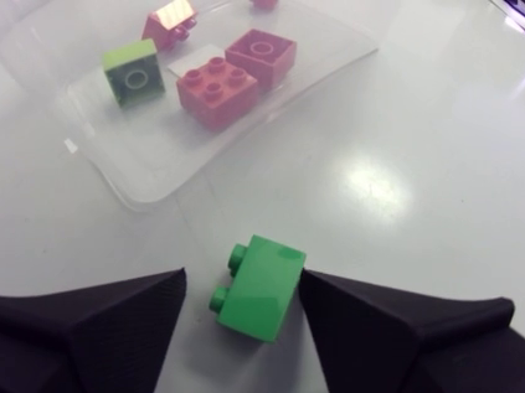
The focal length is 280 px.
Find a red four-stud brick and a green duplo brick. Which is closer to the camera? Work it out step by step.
Red four-stud brick: pixel (217, 89), depth ≈ 13.3 cm
Green duplo brick: pixel (260, 291), depth ≈ 8.4 cm
Depths: 8.4 < 13.3
Answer: green duplo brick
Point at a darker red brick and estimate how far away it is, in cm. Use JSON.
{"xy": [262, 51], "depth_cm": 14.6}
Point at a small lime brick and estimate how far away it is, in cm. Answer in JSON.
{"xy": [132, 72], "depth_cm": 13.7}
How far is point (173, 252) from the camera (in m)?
0.12
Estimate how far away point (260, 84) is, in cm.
15.1
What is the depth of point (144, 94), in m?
0.16
